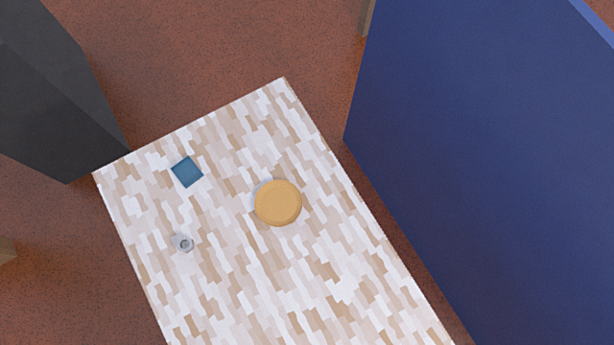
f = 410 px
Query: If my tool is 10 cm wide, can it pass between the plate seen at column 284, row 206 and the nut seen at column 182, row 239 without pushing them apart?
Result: Yes.
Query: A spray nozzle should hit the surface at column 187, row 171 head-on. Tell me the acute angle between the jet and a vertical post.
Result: About 0°.
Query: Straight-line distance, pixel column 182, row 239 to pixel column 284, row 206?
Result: About 27 cm.
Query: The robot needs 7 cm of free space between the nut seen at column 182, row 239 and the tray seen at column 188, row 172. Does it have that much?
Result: Yes.
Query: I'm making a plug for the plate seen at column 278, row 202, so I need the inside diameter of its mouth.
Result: About 13 cm.
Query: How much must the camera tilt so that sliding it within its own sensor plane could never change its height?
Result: About 17°.
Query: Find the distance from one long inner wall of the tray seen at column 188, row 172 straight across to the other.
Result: About 6 cm.
